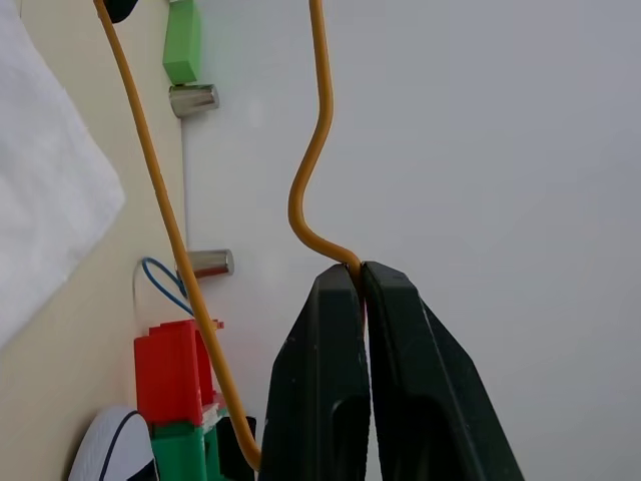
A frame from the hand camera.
Tell me the distance from the camera to the surface at x=350, y=258. Tell me briefly. -> 99 mm.
What's the distance to the surface at x=66, y=274 from the camera position? Tell me briefly. -> Somewhere near 341 mm.
Give an estimate of the distance between the surface at x=21, y=244 and the surface at x=26, y=103. Answer in a sentence. -> My estimate is 124 mm.
From the camera, how far is the surface at x=26, y=103? Tell me briefly. -> Somewhere near 325 mm.
Let me know the depth of the surface at x=296, y=220. Answer in a sentence. -> I'd estimate 107 mm.
What depth does the camera see the surface at x=84, y=460 at? Tell me briefly. -> Estimated at 319 mm.
What depth does the camera see the surface at x=39, y=103 at? Answer in a sentence. -> I'd say 340 mm.
How far from the camera would you say the surface at x=21, y=244 is? Tell me briefly. -> Maybe 293 mm.
